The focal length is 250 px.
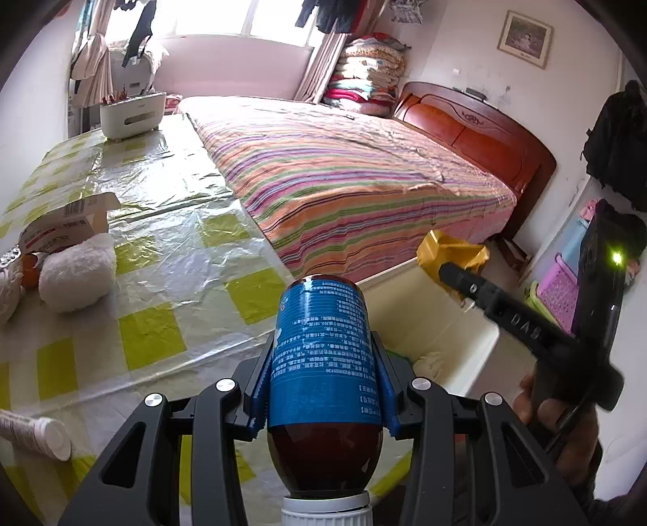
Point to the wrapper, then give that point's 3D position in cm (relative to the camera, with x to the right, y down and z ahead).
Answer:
[451, 251], at (11.2, -2.0, 19.6)

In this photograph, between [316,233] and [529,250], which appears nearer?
[316,233]

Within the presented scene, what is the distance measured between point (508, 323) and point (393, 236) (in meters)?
0.482

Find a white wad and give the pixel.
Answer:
(77, 273)

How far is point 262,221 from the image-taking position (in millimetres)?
370

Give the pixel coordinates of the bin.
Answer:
(481, 348)

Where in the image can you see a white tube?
(37, 433)

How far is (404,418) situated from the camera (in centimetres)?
6.4

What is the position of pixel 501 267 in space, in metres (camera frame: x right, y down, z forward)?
(1.320, -0.053, 1.494)

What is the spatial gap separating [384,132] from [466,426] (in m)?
1.556

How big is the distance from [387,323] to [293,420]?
351mm

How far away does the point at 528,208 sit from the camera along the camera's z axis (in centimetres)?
144.8

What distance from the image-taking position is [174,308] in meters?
0.193

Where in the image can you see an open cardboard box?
(69,223)

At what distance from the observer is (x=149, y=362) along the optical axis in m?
0.151

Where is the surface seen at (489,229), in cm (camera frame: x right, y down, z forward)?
(101.9, -27.5, 126.3)

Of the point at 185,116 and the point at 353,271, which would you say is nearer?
the point at 353,271

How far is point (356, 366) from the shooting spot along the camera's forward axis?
83 mm

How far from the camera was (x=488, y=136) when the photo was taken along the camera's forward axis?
4.933ft

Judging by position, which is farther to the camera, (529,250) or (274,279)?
(529,250)

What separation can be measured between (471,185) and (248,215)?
1.088m

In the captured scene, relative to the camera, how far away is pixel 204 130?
62.7 cm

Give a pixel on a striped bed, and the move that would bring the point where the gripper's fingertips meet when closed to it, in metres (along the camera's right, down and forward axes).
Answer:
(356, 174), offset (0.072, -0.252, 0.378)
